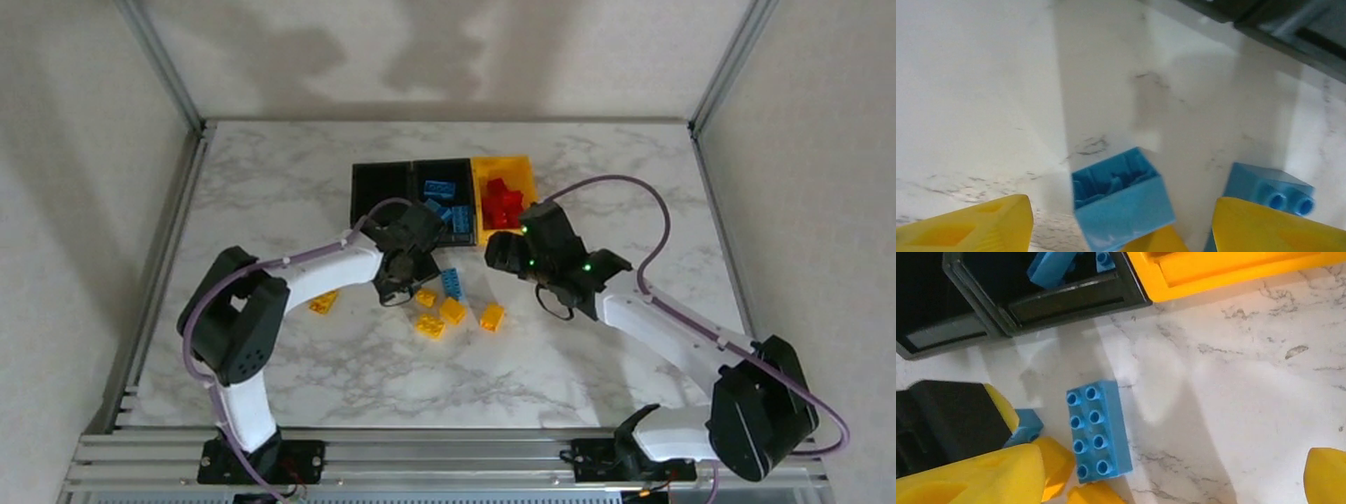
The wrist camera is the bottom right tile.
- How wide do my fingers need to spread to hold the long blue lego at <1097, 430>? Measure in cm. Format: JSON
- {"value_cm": 3.6}
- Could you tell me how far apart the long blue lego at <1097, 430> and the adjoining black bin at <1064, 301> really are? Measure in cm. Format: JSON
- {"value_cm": 9.0}
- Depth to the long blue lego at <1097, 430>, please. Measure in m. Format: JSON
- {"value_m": 0.235}
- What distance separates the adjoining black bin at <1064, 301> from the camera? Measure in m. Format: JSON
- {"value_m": 0.242}
